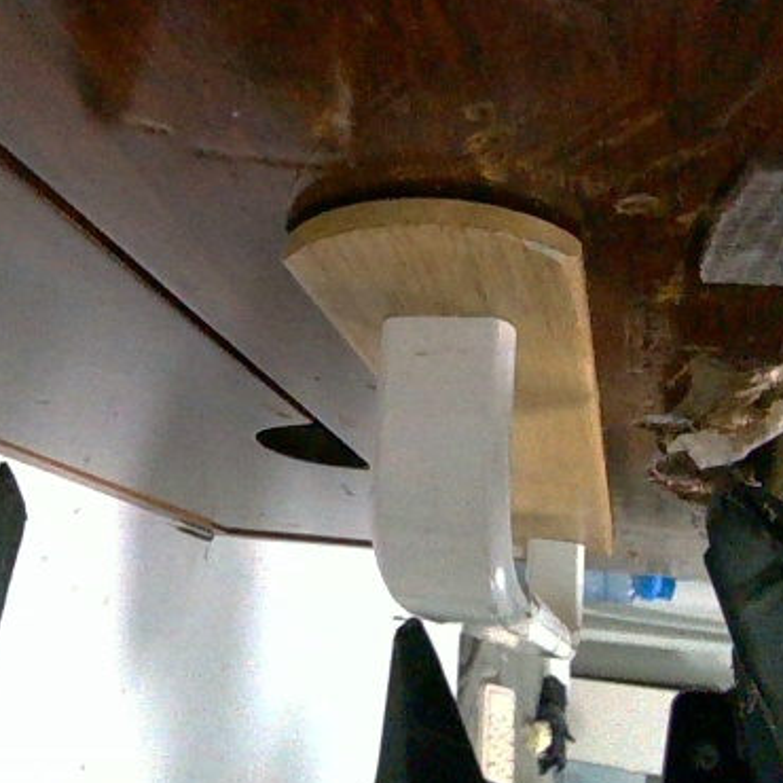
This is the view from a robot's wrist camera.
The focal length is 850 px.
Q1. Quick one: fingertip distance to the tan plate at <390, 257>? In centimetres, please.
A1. Approx. 3.6 centimetres.

